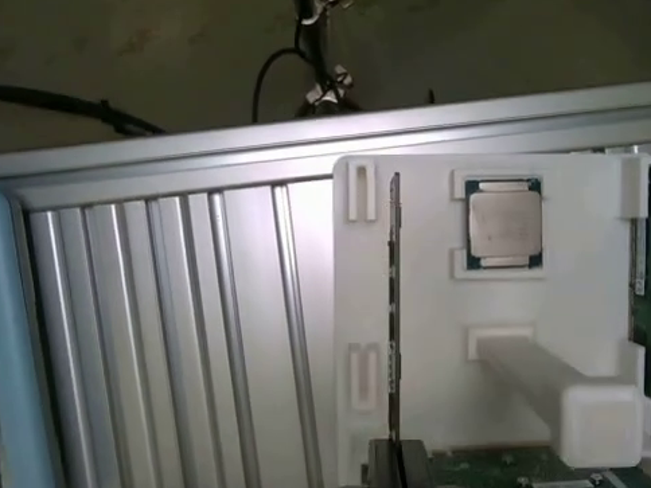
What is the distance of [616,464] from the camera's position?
176 millimetres

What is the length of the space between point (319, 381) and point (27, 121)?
3.762 feet

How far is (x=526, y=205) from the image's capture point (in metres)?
0.301

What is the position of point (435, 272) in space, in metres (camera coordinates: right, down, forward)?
(0.066, 0.017, 0.317)

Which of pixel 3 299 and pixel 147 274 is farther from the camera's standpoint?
pixel 147 274

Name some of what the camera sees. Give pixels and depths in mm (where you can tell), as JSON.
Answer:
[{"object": "ram", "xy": [393, 307]}, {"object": "ribbed metal table", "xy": [170, 358], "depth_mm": 335}]

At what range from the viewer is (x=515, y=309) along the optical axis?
1.033ft

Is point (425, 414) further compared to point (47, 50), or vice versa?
point (47, 50)

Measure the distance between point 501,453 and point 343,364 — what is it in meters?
0.106

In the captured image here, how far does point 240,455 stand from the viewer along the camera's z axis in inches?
13.14

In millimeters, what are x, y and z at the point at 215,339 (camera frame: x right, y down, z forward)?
(-68, 60, 334)

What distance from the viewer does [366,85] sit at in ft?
3.805

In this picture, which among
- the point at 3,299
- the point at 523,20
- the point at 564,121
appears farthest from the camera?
the point at 523,20

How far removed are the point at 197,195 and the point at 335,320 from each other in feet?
0.377

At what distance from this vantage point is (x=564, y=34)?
1.147m

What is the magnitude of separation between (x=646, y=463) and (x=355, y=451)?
0.167m

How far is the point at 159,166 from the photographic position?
336 millimetres

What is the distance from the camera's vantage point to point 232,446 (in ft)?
1.095
